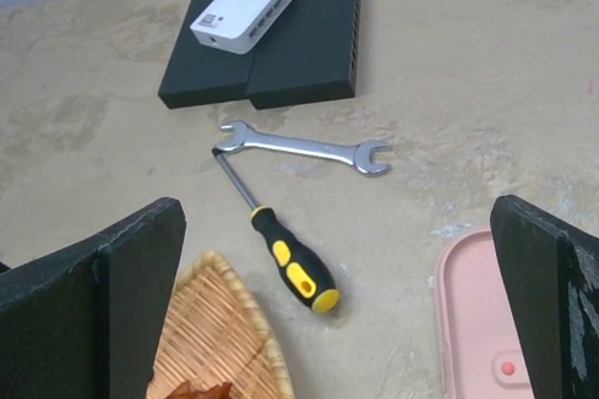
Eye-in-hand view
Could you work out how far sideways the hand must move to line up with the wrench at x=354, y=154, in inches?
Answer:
0.4 to the right
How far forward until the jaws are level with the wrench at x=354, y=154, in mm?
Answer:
211
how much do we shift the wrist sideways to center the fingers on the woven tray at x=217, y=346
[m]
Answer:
0.085 to the left
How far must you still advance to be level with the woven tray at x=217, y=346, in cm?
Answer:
6.0
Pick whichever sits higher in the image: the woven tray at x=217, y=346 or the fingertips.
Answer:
the fingertips
